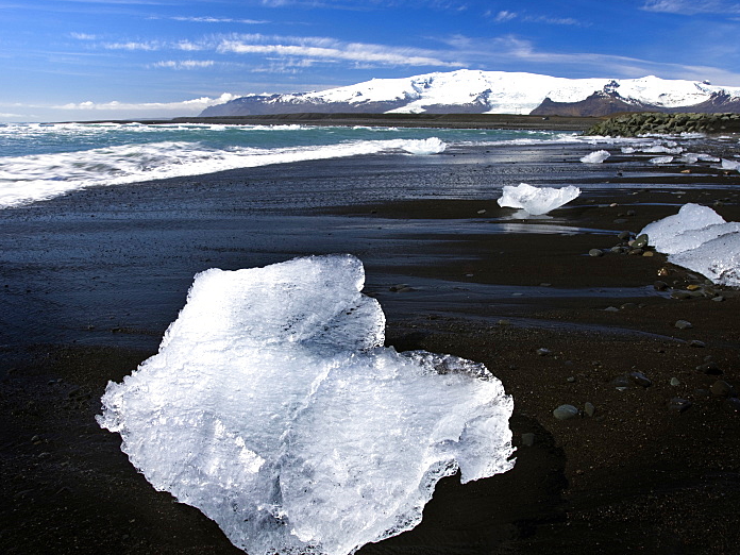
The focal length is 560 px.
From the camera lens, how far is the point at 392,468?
156cm

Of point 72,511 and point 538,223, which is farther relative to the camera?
point 538,223

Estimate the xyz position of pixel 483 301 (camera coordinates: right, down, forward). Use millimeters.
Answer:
(629, 131, 3139)

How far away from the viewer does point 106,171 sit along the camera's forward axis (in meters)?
11.5

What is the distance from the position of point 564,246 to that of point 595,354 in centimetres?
213

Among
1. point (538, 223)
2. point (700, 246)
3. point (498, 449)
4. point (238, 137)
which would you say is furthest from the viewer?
point (238, 137)

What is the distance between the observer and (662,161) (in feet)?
37.1

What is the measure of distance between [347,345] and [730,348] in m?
1.63

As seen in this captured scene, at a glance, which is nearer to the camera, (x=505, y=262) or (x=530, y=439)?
(x=530, y=439)

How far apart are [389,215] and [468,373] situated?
4.16 m

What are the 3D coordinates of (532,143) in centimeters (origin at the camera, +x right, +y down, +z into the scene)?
(674, -560, 2318)

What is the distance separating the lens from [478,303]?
10.2ft

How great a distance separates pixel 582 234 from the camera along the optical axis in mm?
4762

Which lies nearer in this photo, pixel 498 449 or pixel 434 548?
pixel 434 548

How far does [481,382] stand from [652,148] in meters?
17.4

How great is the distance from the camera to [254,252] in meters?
4.44

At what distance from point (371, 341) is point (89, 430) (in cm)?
108

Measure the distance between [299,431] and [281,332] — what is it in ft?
2.21

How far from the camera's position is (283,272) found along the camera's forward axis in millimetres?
2783

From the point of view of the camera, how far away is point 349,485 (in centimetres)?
151

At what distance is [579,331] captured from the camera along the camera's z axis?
2.66m

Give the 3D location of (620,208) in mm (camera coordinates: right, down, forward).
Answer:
(2660, -731, 5953)

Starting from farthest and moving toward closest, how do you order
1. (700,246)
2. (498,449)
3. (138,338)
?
(700,246)
(138,338)
(498,449)
